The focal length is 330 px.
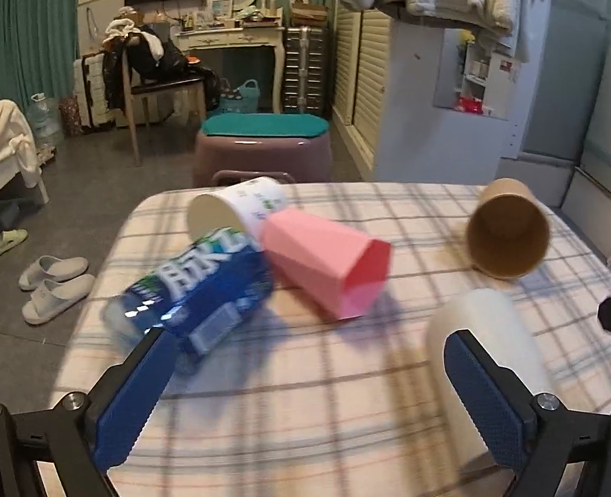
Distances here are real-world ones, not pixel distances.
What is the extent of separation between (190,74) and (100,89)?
1113 millimetres

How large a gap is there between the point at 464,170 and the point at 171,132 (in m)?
1.89

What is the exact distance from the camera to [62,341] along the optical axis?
0.75 metres

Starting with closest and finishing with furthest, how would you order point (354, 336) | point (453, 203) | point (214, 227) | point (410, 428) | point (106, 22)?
point (410, 428) → point (354, 336) → point (214, 227) → point (453, 203) → point (106, 22)

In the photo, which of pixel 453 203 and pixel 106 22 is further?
pixel 106 22

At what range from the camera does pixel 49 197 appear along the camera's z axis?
1381 millimetres

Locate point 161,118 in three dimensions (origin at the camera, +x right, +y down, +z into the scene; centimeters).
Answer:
(-112.3, -99.8, 226.2)

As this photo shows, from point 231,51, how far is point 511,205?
7.817 feet

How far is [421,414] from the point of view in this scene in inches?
7.33

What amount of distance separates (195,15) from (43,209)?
5.715ft

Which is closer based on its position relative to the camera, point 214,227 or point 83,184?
point 214,227

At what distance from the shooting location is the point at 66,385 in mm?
179

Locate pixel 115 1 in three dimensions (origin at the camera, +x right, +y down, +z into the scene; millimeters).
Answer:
(-1598, -2034, 1831)

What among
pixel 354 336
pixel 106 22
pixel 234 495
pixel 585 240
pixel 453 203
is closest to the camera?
pixel 234 495

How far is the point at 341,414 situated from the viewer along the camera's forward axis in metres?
0.19

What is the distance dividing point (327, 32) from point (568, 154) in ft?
5.72

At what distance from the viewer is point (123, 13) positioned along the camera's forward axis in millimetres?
1697

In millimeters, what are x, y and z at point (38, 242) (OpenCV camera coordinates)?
(-1159, -17, 1093)

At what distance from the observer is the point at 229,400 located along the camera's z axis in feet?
0.63

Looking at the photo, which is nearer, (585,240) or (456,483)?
(456,483)

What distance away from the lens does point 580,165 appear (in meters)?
1.35

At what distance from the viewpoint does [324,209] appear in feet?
1.23

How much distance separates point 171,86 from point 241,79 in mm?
922
